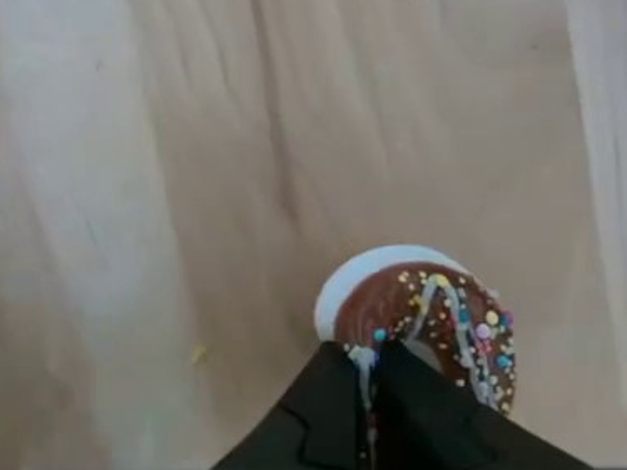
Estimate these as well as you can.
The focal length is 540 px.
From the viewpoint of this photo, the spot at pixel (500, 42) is 0.12 metres away.
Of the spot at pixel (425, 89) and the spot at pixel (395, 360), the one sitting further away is the spot at pixel (425, 89).
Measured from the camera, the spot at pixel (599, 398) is 0.13 metres away.
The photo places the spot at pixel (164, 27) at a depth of 0.11 metres.
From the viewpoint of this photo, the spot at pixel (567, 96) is 0.13 metres away.
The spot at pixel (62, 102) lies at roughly 0.10 metres from the camera.
